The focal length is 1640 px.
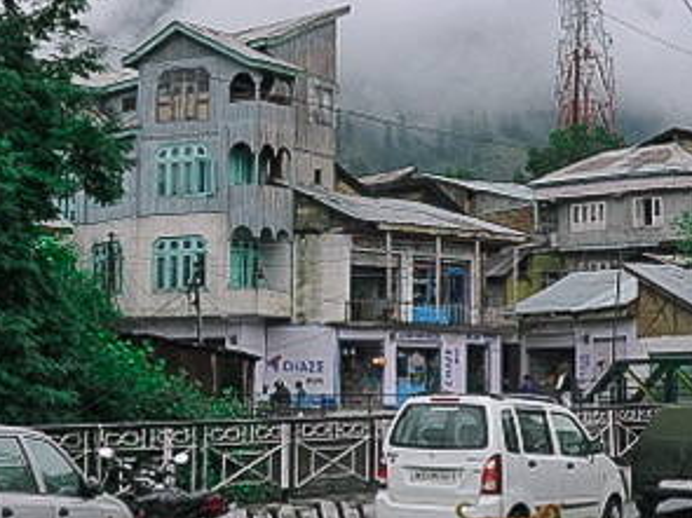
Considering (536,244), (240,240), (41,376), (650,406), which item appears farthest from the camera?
(536,244)

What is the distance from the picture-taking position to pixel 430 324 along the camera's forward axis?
198 ft

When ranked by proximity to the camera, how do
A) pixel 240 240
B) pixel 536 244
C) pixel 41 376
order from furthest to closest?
pixel 536 244, pixel 240 240, pixel 41 376

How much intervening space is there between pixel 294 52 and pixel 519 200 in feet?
61.5

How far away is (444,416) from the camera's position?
18663 millimetres

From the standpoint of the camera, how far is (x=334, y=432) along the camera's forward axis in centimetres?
2405

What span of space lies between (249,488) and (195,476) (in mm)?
1241

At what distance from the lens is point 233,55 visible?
2177 inches

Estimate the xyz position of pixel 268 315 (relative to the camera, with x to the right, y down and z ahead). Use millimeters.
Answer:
(-2710, 1961, 57011)

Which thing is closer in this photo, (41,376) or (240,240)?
(41,376)

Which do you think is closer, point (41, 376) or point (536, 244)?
point (41, 376)

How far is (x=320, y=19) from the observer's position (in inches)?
2398

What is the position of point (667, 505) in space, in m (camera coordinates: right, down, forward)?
(5.52, 4.24, 28.67)

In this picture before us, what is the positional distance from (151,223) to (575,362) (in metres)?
17.5

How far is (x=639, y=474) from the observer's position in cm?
2611

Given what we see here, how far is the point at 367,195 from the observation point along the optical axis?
221 ft

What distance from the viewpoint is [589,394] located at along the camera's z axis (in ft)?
130

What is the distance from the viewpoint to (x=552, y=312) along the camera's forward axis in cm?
6205

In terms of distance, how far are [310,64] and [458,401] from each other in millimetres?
43733

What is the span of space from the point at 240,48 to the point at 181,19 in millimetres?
2257

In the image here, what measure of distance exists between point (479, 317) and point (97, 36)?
42811 millimetres

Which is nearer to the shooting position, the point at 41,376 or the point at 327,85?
the point at 41,376

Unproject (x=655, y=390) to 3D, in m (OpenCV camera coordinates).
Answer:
(7.92, 3.36, 42.58)
